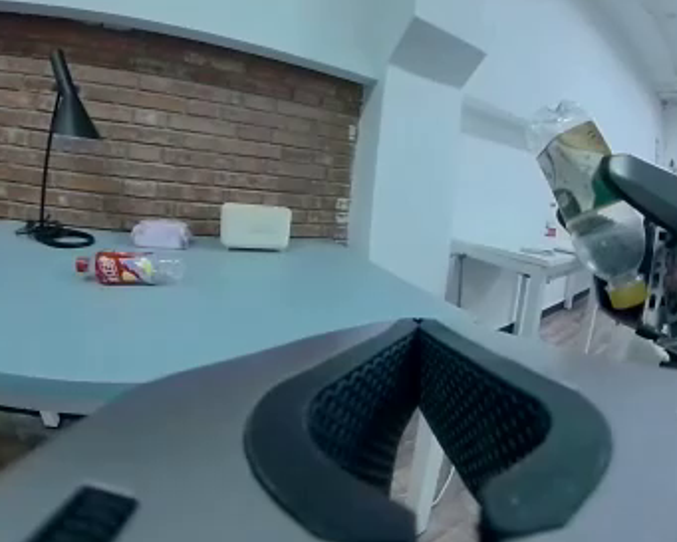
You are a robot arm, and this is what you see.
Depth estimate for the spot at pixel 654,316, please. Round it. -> 16 cm.
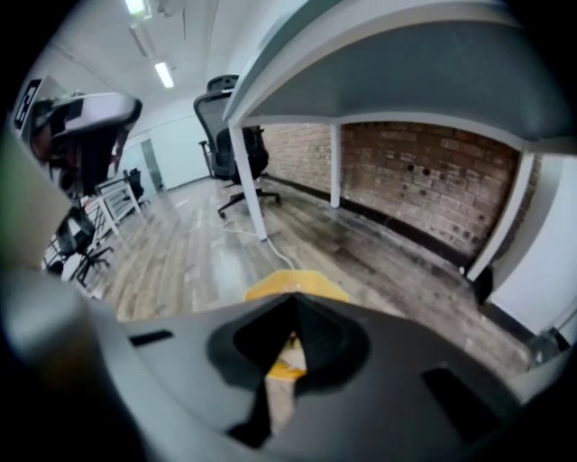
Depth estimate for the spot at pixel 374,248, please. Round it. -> 71 cm.
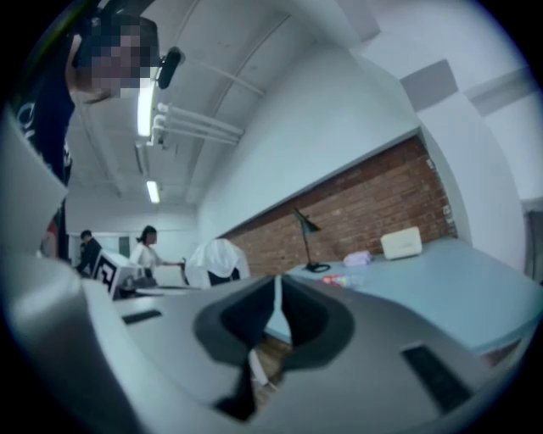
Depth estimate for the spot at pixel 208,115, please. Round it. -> 167 cm.
